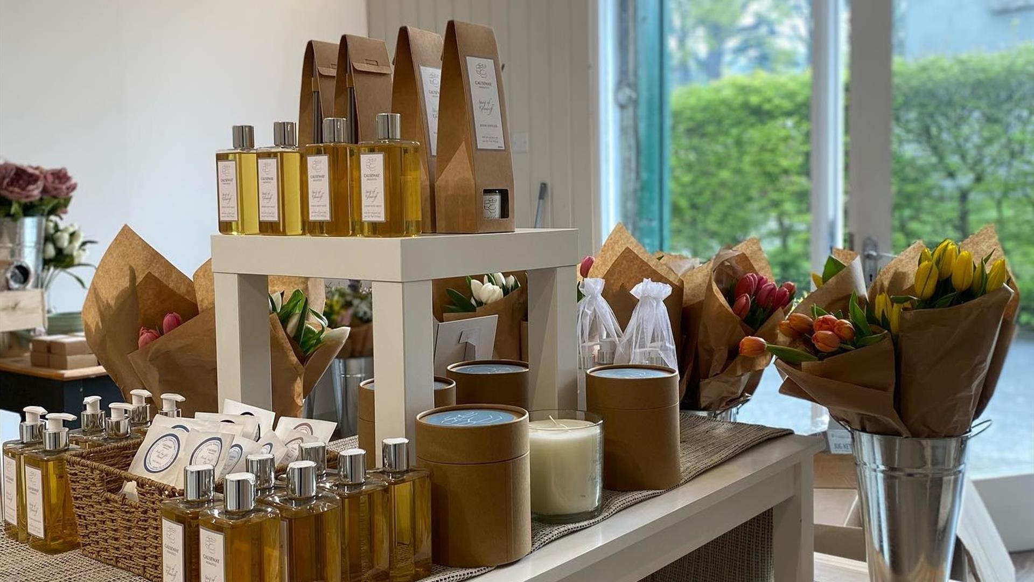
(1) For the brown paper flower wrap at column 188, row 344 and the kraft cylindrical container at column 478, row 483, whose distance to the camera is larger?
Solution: The brown paper flower wrap
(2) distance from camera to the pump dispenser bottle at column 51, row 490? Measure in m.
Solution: 1.69 m
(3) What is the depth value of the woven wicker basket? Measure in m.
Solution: 1.60 m
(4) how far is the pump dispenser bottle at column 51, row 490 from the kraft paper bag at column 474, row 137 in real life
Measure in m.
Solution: 0.62 m
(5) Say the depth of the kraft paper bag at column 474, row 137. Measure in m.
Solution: 1.71 m
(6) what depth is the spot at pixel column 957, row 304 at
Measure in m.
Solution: 1.82 m
